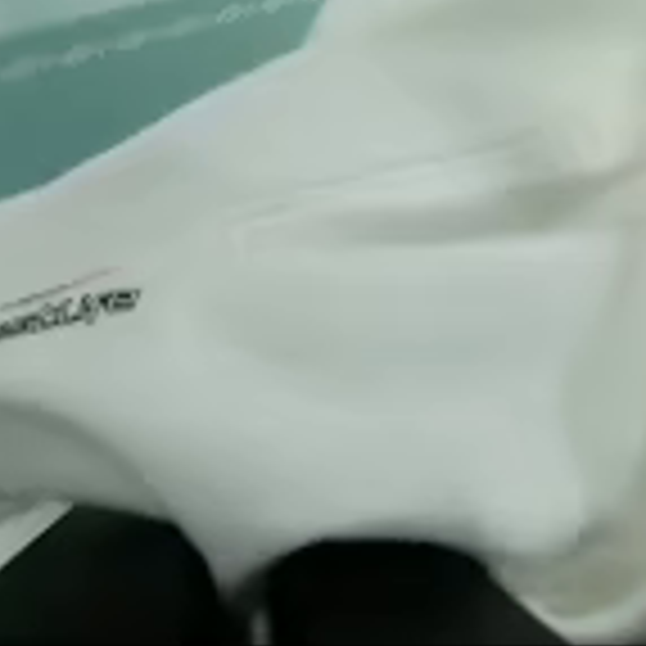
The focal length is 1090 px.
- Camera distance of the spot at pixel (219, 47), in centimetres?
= 60.6
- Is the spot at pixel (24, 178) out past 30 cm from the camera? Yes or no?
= yes
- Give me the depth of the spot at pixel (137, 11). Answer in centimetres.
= 58.2
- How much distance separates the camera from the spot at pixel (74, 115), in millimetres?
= 540
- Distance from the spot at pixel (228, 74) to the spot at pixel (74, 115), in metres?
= 0.103
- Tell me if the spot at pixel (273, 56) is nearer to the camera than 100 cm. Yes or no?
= yes
